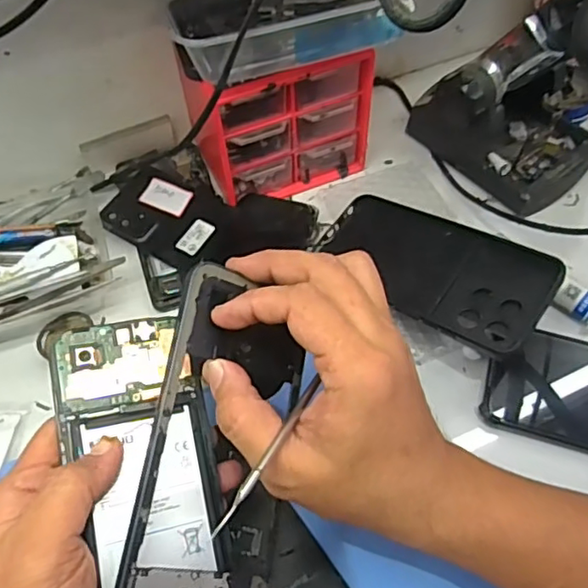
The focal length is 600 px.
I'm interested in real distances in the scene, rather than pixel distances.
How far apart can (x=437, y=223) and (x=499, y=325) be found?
0.10 metres

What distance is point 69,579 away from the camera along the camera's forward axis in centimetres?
24.2

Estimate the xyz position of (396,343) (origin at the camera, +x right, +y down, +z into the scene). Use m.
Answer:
(0.047, 0.023, 0.275)

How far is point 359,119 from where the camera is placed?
47.9cm

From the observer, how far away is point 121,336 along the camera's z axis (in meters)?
0.32

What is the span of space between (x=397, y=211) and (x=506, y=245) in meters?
0.09

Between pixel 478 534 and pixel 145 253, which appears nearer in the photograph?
pixel 478 534

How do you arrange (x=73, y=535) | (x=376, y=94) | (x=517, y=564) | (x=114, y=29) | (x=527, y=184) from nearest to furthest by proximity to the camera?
(x=73, y=535), (x=517, y=564), (x=114, y=29), (x=527, y=184), (x=376, y=94)

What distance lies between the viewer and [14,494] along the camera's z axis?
26.5cm

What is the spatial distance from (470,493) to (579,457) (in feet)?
0.48

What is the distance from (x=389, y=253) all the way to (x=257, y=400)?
19.8cm

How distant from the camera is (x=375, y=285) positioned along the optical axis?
0.31m

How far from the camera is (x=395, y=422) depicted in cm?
26.5

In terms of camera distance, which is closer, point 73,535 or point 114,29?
point 73,535

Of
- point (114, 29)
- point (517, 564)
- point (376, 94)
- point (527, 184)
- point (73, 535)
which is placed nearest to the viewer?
point (73, 535)

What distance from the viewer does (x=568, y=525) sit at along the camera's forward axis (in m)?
0.28

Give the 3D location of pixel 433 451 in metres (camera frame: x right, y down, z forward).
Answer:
(0.066, 0.075, 0.283)

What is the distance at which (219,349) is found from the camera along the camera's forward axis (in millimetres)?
301

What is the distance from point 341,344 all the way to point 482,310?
16.9cm

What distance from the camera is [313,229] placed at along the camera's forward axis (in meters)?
0.47

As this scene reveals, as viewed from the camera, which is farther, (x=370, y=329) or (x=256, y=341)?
(x=256, y=341)

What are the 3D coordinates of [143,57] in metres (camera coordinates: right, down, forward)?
(-0.115, -0.181, 0.457)

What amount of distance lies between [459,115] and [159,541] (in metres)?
0.36
